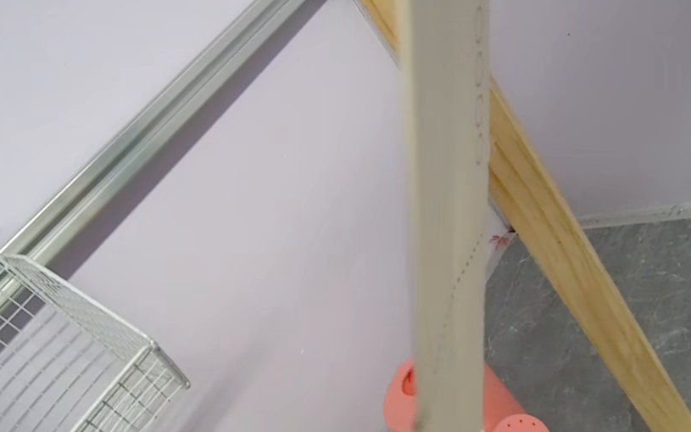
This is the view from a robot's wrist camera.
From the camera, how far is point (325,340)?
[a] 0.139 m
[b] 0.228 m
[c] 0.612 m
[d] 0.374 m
c
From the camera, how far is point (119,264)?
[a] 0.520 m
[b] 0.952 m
a
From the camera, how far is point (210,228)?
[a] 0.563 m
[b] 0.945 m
a
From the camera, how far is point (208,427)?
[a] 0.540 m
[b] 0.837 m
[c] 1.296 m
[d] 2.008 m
a
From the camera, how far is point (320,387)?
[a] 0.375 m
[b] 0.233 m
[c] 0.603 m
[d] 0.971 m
c
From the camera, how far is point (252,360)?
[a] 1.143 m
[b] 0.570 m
b
